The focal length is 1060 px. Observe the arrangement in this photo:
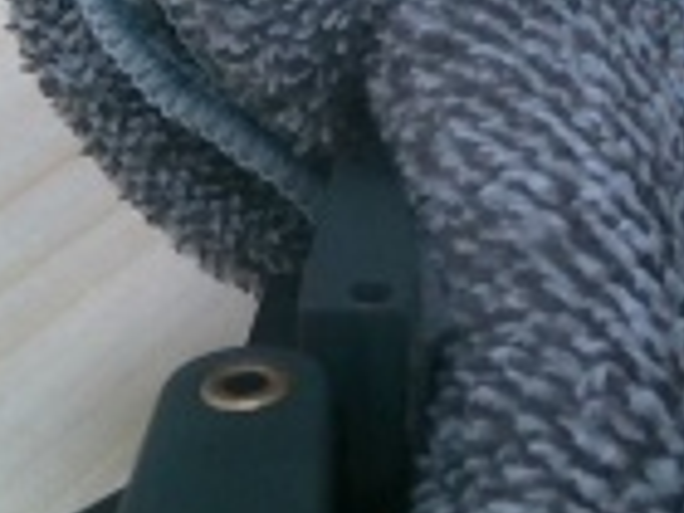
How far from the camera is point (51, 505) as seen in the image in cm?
17.3

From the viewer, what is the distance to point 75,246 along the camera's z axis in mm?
198

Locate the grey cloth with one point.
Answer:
[427, 56]

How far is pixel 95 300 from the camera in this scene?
19.3 centimetres

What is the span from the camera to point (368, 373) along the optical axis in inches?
2.93

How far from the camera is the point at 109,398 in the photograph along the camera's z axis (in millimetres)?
183

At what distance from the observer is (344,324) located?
2.92 inches

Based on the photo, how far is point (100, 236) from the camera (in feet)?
0.66
